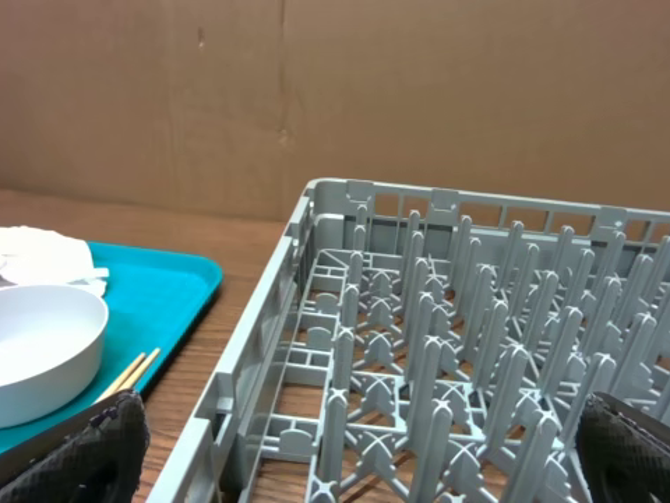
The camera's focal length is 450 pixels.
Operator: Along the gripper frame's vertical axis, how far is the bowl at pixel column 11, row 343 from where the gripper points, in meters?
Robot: Go 0.138 meters down.
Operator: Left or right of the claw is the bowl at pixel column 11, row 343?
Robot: From what I can see, left.
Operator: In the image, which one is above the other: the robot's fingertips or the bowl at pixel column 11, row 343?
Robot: In the image, the bowl at pixel column 11, row 343 is above the robot's fingertips.
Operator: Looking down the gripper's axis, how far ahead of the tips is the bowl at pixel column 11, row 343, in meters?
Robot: About 0.211 meters.
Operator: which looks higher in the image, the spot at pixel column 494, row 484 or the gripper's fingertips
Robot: The gripper's fingertips are higher in the image.
